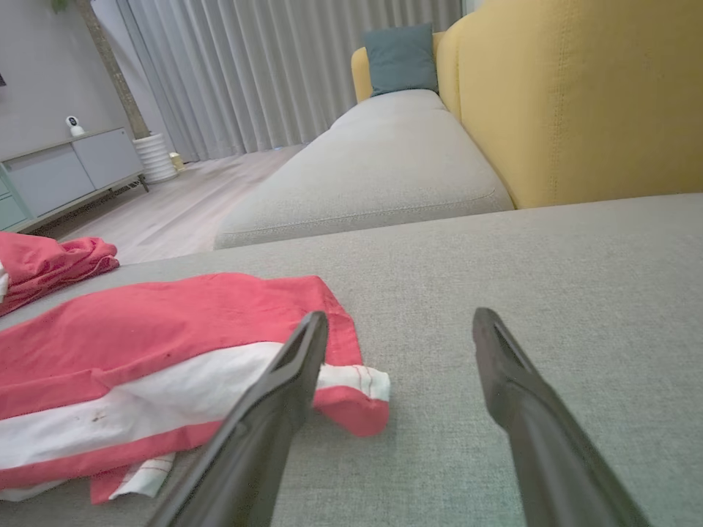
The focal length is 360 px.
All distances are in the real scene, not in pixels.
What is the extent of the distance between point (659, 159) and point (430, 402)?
0.51 m

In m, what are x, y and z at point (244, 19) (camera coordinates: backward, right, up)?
(-3.415, -0.922, 2.139)

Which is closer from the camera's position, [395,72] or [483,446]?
[483,446]

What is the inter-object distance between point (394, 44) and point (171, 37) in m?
2.25

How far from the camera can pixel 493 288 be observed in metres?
0.26

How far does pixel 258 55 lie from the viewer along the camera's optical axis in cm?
352.6

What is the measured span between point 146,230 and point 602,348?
2.27 m

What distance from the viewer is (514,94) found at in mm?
592

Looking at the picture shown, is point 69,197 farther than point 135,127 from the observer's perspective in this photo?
No

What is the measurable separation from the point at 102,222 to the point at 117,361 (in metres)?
2.69

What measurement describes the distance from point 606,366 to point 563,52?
1.429 feet

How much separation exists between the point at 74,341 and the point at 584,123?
58.0cm

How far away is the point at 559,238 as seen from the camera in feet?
1.02

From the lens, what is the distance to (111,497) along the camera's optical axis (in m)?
0.18

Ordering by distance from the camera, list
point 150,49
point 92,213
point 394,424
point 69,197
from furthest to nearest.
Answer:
point 150,49, point 92,213, point 69,197, point 394,424

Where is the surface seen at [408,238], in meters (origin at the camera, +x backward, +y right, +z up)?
(-0.381, 0.060, 0.026)

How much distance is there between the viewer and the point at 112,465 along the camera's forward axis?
0.19 metres

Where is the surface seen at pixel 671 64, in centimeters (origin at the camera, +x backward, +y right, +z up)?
(-39.9, 38.6, 24.4)

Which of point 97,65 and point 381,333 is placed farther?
point 97,65

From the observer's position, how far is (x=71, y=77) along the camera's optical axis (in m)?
2.96

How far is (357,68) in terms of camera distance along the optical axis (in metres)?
2.67

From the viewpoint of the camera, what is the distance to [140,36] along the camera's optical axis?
3.60 m

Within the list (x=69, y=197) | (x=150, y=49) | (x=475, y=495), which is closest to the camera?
(x=475, y=495)
